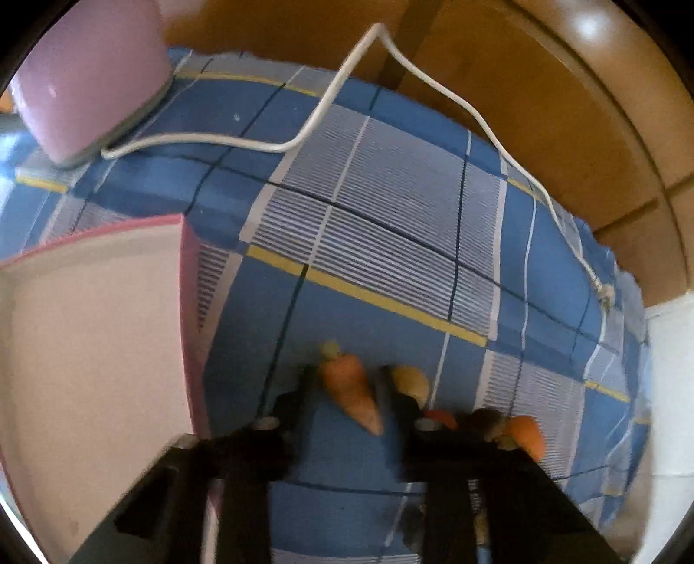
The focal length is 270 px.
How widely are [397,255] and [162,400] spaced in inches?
6.18

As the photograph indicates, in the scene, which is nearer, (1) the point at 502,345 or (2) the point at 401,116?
(1) the point at 502,345

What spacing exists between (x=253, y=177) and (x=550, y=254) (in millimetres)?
257

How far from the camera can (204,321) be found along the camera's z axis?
0.122 metres

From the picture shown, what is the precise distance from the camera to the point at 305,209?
0.496 ft

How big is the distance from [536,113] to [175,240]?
0.339 meters

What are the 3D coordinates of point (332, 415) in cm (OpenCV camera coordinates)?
(-0.6, 5.9, 13.0)

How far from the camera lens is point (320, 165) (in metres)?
0.162

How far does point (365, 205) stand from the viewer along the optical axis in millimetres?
163

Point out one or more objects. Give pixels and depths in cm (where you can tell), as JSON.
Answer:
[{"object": "yellowish round fruit", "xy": [412, 382], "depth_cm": 12.9}, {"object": "pink shallow box", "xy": [87, 347]}, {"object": "orange carrot", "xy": [350, 391], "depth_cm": 12.3}, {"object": "pink kettle", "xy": [91, 74]}]

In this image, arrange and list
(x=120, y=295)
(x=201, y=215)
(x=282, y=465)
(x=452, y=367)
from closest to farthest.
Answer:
1. (x=282, y=465)
2. (x=120, y=295)
3. (x=201, y=215)
4. (x=452, y=367)

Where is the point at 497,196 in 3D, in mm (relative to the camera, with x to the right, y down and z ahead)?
(136, -94, 197)

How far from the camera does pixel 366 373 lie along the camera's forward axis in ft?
0.460

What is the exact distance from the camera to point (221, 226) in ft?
0.439

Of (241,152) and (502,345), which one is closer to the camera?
(241,152)

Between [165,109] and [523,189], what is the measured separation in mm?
332

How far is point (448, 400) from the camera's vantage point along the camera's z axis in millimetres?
151

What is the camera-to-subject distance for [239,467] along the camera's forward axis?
6.2cm
